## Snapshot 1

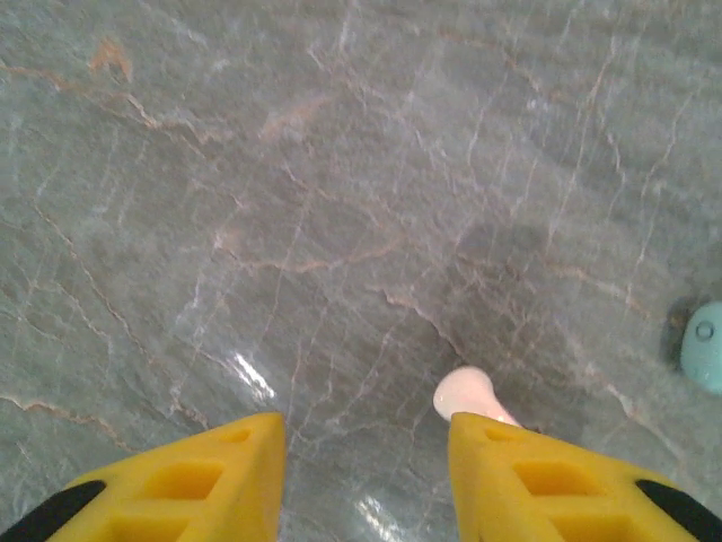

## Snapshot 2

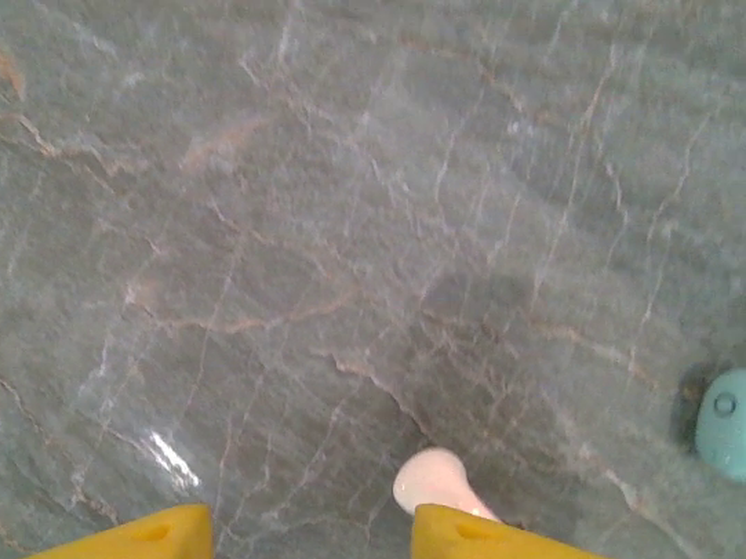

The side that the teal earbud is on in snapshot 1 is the right.
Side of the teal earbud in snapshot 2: right.
